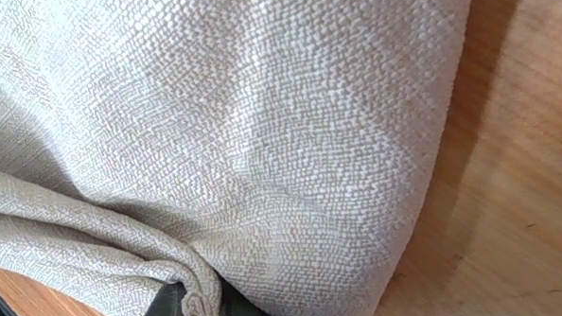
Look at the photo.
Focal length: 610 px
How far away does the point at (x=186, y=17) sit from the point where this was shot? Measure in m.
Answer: Around 0.110 m.
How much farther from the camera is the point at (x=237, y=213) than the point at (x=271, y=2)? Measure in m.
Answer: Around 0.028 m.
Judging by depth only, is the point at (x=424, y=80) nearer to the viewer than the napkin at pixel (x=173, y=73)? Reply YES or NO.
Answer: YES.
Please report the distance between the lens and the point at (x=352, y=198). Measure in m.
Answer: Around 0.109 m.
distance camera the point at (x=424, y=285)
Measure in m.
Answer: Around 0.118 m.
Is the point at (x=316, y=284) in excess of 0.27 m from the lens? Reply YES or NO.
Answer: NO.
